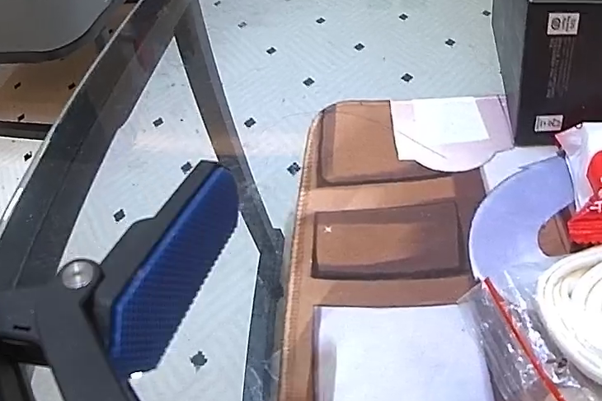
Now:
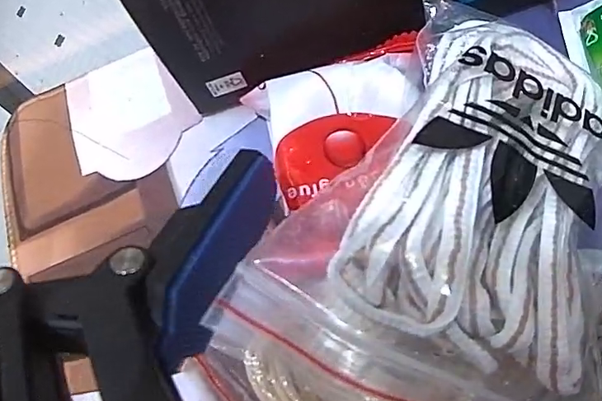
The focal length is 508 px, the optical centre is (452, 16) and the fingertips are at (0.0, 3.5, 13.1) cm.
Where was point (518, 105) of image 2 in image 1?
out of view
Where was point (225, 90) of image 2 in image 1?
[545, 127]
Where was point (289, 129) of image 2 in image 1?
[601, 149]
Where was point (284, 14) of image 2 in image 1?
out of view
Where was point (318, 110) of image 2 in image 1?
out of view
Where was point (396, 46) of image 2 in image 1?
out of view
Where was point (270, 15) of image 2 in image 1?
out of view
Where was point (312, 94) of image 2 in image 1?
out of view
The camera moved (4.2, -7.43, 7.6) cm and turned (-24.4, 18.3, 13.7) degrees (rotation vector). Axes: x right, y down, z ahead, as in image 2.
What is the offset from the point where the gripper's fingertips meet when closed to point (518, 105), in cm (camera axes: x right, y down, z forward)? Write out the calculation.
Match in image 1: out of view, so can't triangulate
Estimated depth ~ 12.2 cm
Right of the camera = (x - centre x) * depth / focal length = (518 - 452) * 12.2 / 508 = 1.6 cm
Down from the camera = (y - centre y) * depth / focal length = (105 - 16) * 12.2 / 508 = 2.1 cm
Offset = (right, down, depth) - fingertips = (1.6, 2.1, 12.2) - (0.0, 3.5, 13.1) = (1.6, -1.4, -0.9) cm
Would the fingertips close on that exact spot? maybe
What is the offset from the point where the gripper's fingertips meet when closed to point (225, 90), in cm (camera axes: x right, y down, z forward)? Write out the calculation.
Match in image 1: (545, 127)
Lens distortion: significant, but it mostly cancels in the depth
Corrected for the turn = (545, 127) rotated by (24.4, -18.3, -13.7) degrees = (378, -98)
Disparity in y = -98 - 90 = -188 px
Pixels from centre = -98 - 16 = -114 px
Depth = (focal length * move down - pixels from centre * move ahead) / disparity = (508 * (-7.43) - (-114) * 7.6) / (-188) = (-3774.44 - (-866.4)) / (-188) = -2908.04 / (-188) = 15.5 cm
Right of the camera ~ -7.5 cm
Down from the camera ~ 2.4 cm
Offset = (right, down, depth) - fingertips = (-7.5, 2.4, 15.5) - (0.0, 3.5, 13.1) = (-7.5, -1.1, 2.4) cm
Would the fingertips close on that exact spot? no
